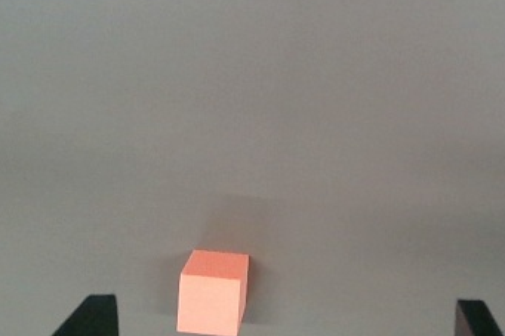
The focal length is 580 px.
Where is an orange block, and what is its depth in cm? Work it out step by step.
Location: (212, 290)
Endpoints: (208, 333), (216, 252)
Size in pixels = sqrt((216 - 208)^2 + (333 - 252)^2) = 81 px
True size ≈ 8.1 cm
Depth = focal length * true size / size in pixels = 580 * 8.1 / 81 = 58.0 cm
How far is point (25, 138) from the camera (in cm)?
59.4
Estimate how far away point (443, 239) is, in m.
0.62
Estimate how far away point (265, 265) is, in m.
0.62
